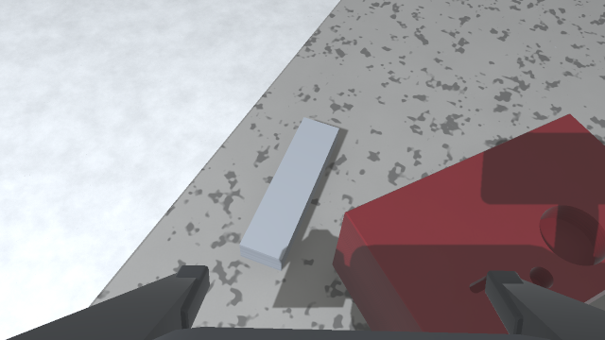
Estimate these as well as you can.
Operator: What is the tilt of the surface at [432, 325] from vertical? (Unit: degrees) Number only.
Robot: 90
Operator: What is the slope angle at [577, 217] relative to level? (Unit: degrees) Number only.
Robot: 90
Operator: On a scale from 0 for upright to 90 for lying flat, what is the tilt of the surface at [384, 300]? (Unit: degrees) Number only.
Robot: 0
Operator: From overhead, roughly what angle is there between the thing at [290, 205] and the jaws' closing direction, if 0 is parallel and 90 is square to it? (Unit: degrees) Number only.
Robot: 72
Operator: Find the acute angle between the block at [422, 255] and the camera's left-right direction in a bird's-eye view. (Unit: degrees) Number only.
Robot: 28
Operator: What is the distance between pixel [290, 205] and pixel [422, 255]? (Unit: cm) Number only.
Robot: 8
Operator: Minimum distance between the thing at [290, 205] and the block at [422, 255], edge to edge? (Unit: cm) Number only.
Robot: 2
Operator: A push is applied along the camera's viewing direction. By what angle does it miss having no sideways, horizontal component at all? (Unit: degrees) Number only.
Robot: 36
